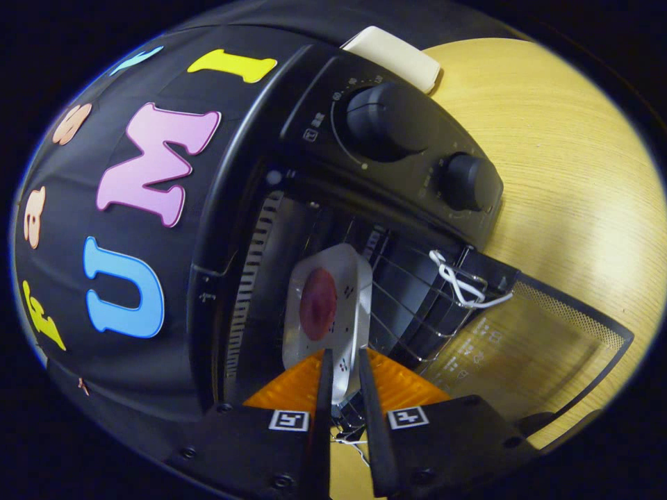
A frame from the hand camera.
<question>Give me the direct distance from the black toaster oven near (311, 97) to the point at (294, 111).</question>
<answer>1.0 cm.</answer>
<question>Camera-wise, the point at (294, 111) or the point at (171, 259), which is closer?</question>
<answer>The point at (294, 111).</answer>
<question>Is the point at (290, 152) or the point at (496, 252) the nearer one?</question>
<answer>The point at (290, 152).</answer>
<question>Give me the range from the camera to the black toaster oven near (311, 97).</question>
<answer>6.6 cm.</answer>
